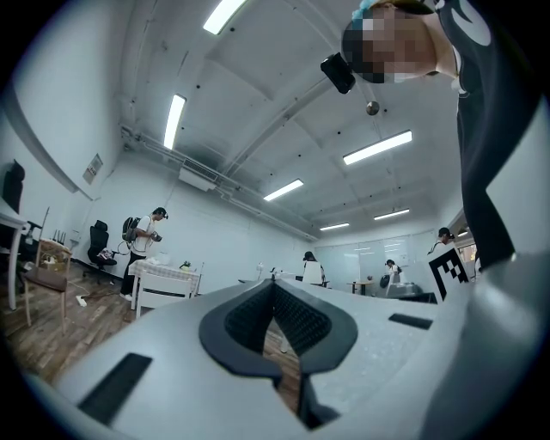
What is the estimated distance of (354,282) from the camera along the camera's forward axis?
409.2 cm

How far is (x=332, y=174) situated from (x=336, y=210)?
2244 mm

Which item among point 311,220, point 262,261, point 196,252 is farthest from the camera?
point 311,220

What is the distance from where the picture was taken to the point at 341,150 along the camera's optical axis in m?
2.77

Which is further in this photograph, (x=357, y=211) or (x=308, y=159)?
(x=357, y=211)

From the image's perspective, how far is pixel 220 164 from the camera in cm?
338.3

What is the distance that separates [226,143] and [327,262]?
20.472 feet

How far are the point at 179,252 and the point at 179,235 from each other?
43.4cm

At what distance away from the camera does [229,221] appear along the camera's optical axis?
4053mm

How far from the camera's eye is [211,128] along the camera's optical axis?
91.22 inches

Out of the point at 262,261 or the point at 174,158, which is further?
the point at 262,261

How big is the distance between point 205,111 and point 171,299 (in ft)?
9.78

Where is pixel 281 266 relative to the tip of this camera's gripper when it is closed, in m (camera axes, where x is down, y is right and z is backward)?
(2.011, 0.296, -5.007)

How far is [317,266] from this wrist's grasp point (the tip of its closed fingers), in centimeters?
103.5

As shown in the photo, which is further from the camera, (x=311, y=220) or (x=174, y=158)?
(x=311, y=220)

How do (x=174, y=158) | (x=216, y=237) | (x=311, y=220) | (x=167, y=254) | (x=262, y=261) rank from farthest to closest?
1. (x=311, y=220)
2. (x=262, y=261)
3. (x=216, y=237)
4. (x=174, y=158)
5. (x=167, y=254)

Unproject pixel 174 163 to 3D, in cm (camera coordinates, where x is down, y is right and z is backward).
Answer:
(-156.0, -293.0, -308.1)

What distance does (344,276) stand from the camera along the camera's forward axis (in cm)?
496.3

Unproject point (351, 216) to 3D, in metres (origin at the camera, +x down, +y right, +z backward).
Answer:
(0.008, 3.772, -5.796)

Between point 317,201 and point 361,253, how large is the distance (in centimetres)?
299.1

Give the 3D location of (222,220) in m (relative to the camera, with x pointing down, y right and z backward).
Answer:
(0.113, -1.631, -3.903)

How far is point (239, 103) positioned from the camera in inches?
72.70

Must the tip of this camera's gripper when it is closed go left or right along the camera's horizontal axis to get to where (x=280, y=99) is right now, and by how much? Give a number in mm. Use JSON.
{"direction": "right", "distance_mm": 104}

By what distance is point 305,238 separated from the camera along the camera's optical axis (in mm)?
6705

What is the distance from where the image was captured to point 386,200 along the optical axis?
4.07 meters

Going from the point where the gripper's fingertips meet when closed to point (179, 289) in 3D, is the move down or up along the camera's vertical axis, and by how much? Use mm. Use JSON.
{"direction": "down", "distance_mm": 485}

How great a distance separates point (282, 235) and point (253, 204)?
1925mm
